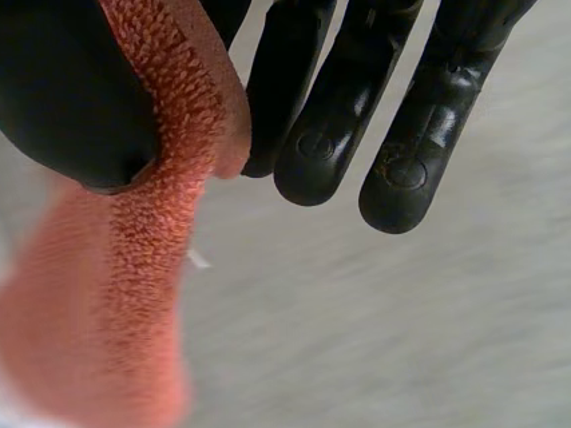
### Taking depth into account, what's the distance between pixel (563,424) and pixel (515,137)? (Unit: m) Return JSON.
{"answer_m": 0.302}

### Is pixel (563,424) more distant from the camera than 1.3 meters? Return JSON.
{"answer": false}

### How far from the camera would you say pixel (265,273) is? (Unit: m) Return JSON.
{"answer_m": 0.580}

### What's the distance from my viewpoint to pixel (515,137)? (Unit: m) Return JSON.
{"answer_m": 0.570}

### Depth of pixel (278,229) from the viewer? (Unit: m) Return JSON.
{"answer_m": 0.579}

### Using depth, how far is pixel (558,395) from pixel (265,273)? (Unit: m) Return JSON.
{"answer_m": 0.328}

